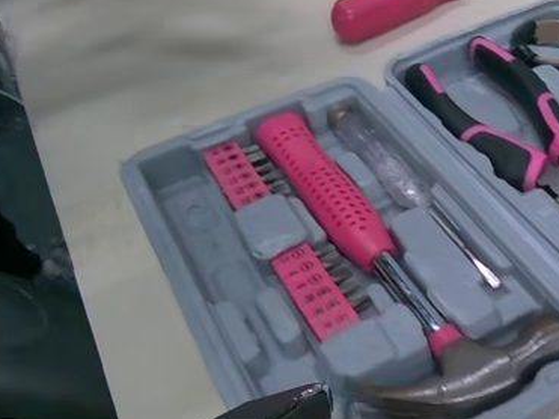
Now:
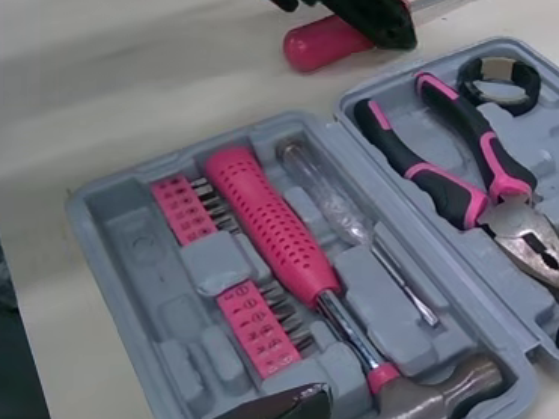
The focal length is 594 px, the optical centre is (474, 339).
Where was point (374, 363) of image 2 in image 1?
[435, 326]
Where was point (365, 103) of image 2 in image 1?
[417, 67]
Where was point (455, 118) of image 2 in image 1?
[511, 80]
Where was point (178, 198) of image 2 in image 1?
[231, 163]
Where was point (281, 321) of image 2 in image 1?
[338, 284]
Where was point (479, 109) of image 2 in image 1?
[535, 70]
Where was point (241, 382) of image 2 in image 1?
[298, 344]
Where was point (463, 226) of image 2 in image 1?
[523, 188]
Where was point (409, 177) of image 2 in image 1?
[465, 139]
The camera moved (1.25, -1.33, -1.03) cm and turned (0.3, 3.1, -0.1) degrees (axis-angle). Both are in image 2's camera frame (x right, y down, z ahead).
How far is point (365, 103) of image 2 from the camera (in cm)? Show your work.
Same point in image 1: (417, 67)
Lens distortion: small
Without the rotation = (417, 67) rotated by (-0.3, -3.1, 0.1) degrees = (385, 69)
Parallax in y = 69 - 103 = -34 px
Pixels from centre = 69 - 339 = -270 px
Depth = (focal length × move down - pixels from centre × move ahead) / parallax = (594 × (-1.33) - (-270) × (-1.03)) / (-34) = (-790.02 - 278.1) / (-34) = -1068.12 / (-34) = 31.4 cm
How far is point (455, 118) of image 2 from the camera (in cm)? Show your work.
Same point in image 1: (511, 80)
Lens distortion: small
Without the rotation = (511, 80) rotated by (-0.3, -3.1, 0.1) degrees = (479, 84)
Parallax in y = 84 - 118 = -34 px
Pixels from centre = 84 - 339 = -255 px
Depth = (focal length × move down - pixels from centre × move ahead) / parallax = (594 × (-1.33) - (-255) × (-1.03)) / (-34) = (-790.02 - 262.65) / (-34) = -1052.67 / (-34) = 31.0 cm
